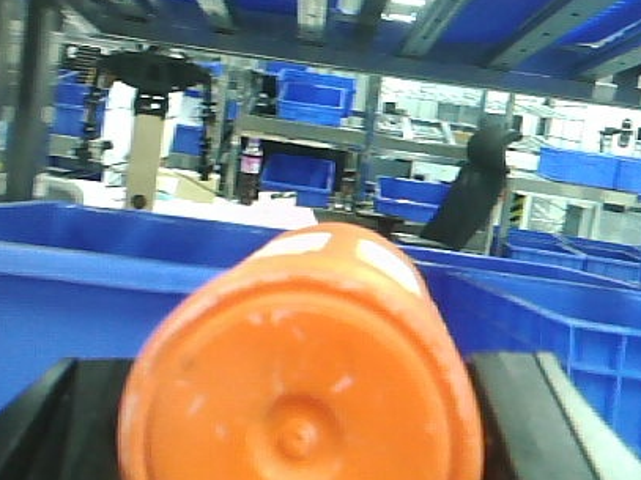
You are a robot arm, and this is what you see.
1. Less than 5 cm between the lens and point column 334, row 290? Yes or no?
no
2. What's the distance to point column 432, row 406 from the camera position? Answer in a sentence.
The distance between the lens and point column 432, row 406 is 9.2 cm.
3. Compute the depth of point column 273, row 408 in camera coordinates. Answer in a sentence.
The photo places point column 273, row 408 at a depth of 9.3 cm.
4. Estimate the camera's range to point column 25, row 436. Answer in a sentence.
The distance between the lens and point column 25, row 436 is 9.2 cm.
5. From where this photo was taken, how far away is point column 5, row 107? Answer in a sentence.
The range from the camera to point column 5, row 107 is 113.6 cm.
